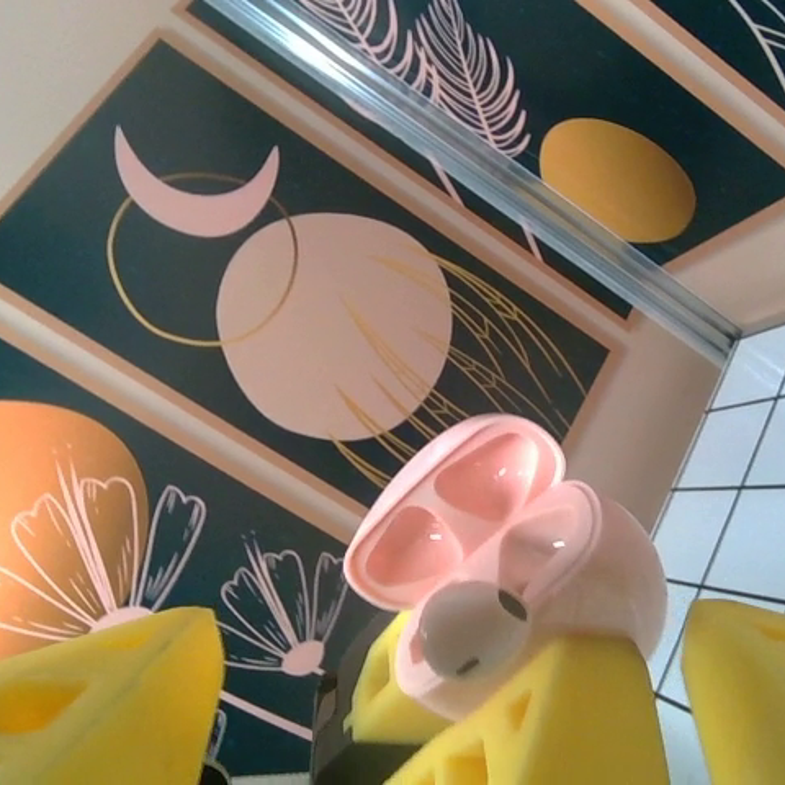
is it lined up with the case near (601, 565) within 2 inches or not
yes
